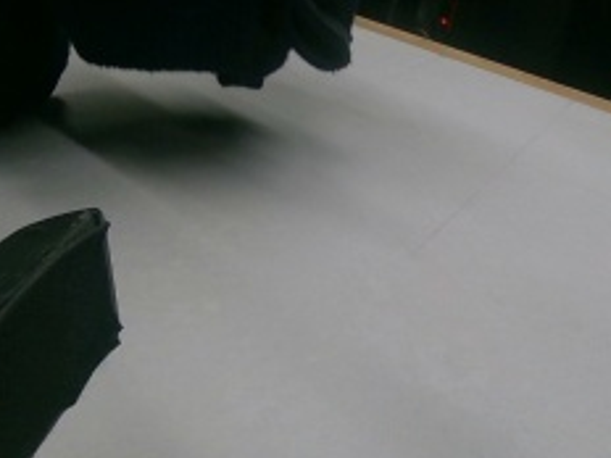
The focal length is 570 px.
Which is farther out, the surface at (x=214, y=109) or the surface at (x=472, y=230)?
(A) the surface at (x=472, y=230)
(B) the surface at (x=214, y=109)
B
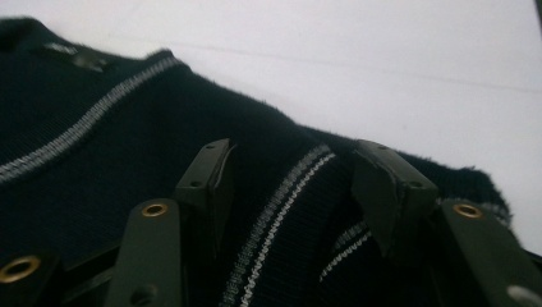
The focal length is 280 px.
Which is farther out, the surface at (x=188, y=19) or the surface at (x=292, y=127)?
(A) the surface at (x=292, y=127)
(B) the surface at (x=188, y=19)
B
